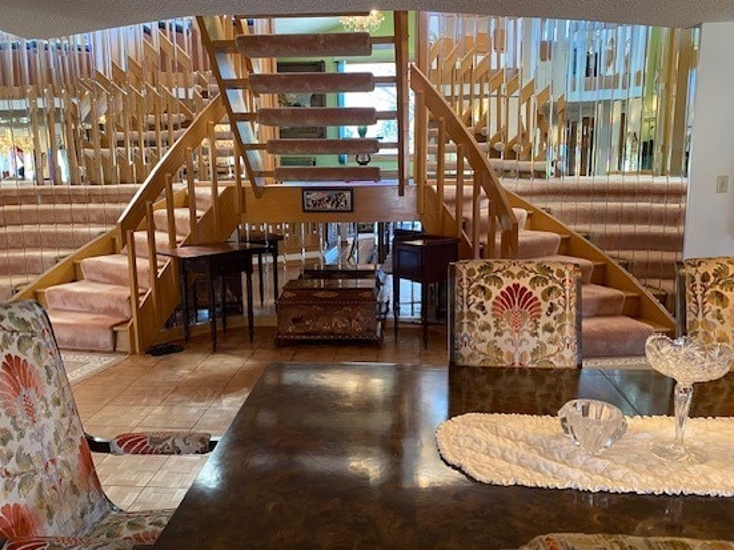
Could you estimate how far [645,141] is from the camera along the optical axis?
15.6 ft

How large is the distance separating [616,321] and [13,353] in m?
4.07

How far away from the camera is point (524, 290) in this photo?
1999 mm

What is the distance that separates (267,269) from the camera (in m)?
7.19

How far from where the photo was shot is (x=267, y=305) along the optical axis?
5.88 m

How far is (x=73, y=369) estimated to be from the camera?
411cm

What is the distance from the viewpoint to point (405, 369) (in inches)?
70.9

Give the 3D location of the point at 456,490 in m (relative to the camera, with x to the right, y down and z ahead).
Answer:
(0.16, 0.38, 1.10)

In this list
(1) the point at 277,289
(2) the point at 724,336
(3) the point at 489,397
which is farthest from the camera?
(1) the point at 277,289

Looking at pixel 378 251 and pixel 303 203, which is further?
pixel 378 251

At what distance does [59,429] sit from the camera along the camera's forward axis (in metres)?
1.38

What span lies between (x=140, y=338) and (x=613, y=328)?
330 centimetres

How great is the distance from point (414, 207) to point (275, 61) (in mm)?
2863

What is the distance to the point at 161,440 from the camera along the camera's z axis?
5.01ft

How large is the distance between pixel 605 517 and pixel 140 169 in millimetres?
6193

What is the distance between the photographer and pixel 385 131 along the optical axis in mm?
10327

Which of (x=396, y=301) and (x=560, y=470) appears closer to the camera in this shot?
(x=560, y=470)

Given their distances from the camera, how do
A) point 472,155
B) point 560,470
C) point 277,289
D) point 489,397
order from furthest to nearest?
point 277,289 > point 472,155 > point 489,397 > point 560,470

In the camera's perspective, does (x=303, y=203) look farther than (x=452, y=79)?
No

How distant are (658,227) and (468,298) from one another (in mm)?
3317

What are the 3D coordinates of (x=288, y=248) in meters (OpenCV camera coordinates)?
(-0.97, -0.33, 7.85)

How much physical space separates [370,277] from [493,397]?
3358 mm

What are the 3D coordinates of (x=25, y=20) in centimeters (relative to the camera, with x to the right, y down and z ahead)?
(-201, -150, 377)
